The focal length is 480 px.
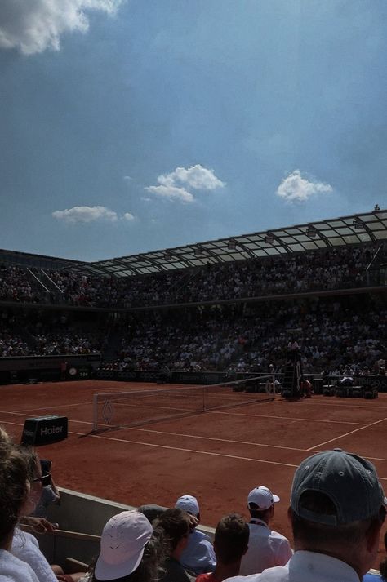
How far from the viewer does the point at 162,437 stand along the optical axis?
51.0 ft

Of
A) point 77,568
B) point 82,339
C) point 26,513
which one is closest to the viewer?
point 26,513

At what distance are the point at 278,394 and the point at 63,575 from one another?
2443cm

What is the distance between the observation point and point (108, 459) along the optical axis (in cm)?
1252

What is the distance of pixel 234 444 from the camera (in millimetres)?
14016

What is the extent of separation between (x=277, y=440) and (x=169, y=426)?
15.1 ft

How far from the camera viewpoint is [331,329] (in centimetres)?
3619

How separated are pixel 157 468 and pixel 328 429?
6804 mm

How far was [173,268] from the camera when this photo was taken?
4831cm

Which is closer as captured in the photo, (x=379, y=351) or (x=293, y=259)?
(x=379, y=351)

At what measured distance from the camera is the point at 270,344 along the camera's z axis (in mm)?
37406

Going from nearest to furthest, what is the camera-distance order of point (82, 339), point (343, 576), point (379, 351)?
1. point (343, 576)
2. point (379, 351)
3. point (82, 339)

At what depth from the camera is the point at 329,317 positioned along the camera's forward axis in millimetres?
37781

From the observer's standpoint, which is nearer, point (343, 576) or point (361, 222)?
point (343, 576)

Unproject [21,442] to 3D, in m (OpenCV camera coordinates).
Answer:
(-5.05, 4.44, 14.12)

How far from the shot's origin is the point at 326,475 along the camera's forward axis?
1.71m

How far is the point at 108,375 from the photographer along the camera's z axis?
4094 cm

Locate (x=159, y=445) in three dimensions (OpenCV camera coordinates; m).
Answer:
(-1.01, 4.59, 14.30)

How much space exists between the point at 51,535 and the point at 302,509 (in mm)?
4652

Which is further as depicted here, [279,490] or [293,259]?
[293,259]

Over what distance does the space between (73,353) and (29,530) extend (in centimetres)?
4100

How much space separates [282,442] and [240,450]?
1525 millimetres

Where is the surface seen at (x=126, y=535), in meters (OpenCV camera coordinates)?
(-0.35, 1.27, 2.49)
